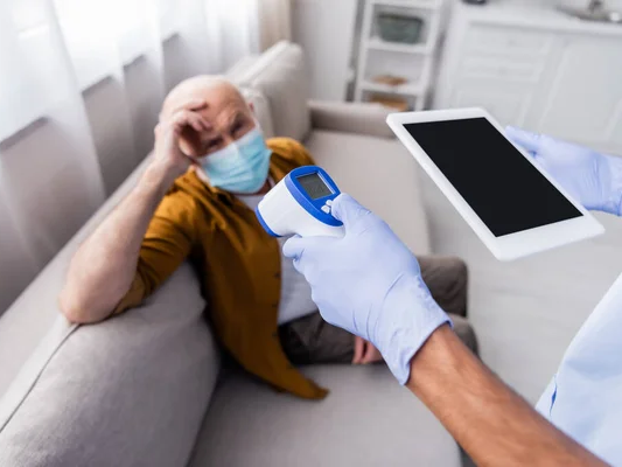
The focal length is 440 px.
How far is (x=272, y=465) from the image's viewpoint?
2.99ft

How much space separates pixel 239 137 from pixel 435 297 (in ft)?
2.36

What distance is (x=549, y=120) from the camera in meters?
2.93

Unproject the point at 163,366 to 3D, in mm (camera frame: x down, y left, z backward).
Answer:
(250, 277, -839)

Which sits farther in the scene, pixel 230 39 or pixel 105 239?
pixel 230 39

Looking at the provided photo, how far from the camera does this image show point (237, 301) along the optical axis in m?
1.04

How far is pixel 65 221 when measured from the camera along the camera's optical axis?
44.7 inches

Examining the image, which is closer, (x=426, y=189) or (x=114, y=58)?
(x=114, y=58)

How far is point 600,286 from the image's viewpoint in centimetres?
195

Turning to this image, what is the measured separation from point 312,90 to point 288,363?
255cm

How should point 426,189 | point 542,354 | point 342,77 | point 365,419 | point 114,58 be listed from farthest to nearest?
point 342,77, point 426,189, point 542,354, point 114,58, point 365,419

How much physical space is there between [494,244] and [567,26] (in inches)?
105

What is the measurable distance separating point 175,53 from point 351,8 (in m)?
1.61

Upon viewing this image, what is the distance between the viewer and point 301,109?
195cm

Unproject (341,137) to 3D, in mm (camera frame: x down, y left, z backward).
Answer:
(-460, -146, -2111)

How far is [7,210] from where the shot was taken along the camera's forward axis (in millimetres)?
911

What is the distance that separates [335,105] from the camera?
2236 millimetres

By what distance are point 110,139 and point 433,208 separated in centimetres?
165

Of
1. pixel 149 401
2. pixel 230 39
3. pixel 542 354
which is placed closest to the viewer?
pixel 149 401

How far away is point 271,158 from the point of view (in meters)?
1.27

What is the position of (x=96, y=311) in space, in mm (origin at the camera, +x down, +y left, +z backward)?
(134, 371, -770)

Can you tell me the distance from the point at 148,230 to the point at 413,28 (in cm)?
256

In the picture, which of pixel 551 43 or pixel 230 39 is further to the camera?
pixel 551 43
